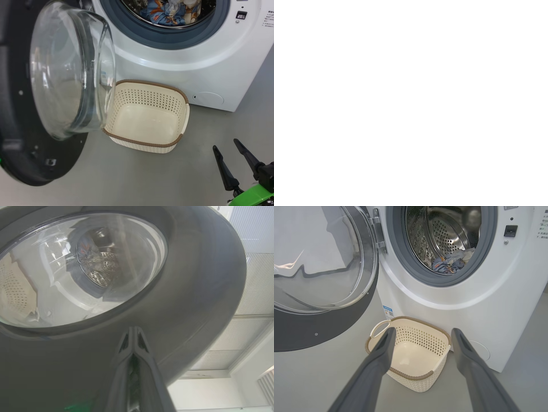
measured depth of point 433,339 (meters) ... 0.564
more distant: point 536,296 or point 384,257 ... point 384,257
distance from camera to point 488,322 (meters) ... 0.388
